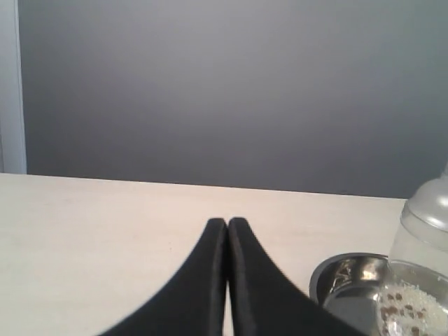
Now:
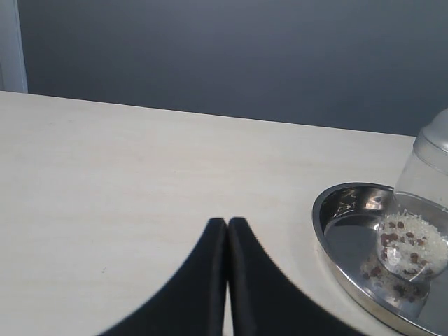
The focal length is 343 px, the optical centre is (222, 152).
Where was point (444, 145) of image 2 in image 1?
[428, 215]
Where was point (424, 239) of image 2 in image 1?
[423, 310]
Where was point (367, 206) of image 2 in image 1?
[364, 277]
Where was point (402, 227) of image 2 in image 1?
[400, 298]
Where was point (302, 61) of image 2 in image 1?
[291, 130]
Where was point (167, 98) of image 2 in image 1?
[163, 169]
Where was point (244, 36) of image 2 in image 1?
[235, 110]
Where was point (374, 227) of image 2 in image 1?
[373, 297]
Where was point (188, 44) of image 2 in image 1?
[183, 119]
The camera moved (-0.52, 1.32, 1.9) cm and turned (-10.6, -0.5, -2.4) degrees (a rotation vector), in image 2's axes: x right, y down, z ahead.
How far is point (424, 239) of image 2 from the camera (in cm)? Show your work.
Match in image 1: (423, 310)
Lens distortion: small
With the camera's turn undone = (423, 310) rotated by (10.6, 0.5, 2.4) degrees = (409, 247)
Parallax in x = 409 - 424 = -15 px
Pixels from centre = 409 - 222 = 187 px
Depth = (focal length × move right - pixels from centre × move ahead) / parallax = (343 × (-0.52) - 187 × 1.9) / (-15) = (-178.36 - 355.3) / (-15) = -533.66 / (-15) = 35.6 cm
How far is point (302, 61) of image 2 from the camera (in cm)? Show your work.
Match in image 1: (291, 130)
Lens distortion: small
With the camera's turn undone = (291, 130) rotated by (10.6, 0.5, 2.4) degrees = (298, 68)
Parallax in y = 68 - 61 = 7 px, too small to triangulate
Estimated depth ≈ 101.4 cm
